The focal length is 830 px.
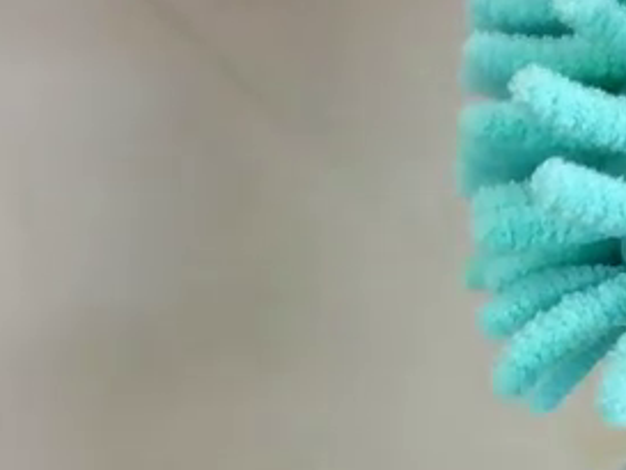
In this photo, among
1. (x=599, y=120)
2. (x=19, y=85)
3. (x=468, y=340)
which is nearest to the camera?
(x=599, y=120)

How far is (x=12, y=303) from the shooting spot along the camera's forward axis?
1.162 feet

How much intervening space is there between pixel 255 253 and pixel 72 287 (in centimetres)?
9.3

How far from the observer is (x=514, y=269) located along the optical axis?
0.144 meters

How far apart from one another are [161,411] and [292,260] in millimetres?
101

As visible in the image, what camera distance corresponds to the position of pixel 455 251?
0.467 meters

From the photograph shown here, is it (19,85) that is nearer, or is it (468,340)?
(19,85)

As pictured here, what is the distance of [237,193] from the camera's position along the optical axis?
411mm

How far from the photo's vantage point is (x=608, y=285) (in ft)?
0.432

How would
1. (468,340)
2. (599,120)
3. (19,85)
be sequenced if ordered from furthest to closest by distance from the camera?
(468,340)
(19,85)
(599,120)

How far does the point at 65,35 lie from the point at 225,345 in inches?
6.66

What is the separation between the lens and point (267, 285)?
41.2cm

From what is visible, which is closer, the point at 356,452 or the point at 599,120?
the point at 599,120

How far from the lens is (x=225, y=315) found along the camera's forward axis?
400mm

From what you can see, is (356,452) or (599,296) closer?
(599,296)

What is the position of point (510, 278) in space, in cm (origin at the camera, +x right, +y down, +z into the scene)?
(3.5, 0.7, 14.5)

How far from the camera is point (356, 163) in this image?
444 millimetres

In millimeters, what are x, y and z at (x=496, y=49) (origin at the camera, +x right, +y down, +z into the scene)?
(33, -35, 147)

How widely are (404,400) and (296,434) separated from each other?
0.067 m

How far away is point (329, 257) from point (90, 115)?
0.141 meters

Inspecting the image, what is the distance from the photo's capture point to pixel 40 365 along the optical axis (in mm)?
356

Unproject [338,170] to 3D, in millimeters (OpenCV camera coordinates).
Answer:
(13, -34, 439)

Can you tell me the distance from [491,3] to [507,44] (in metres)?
0.010
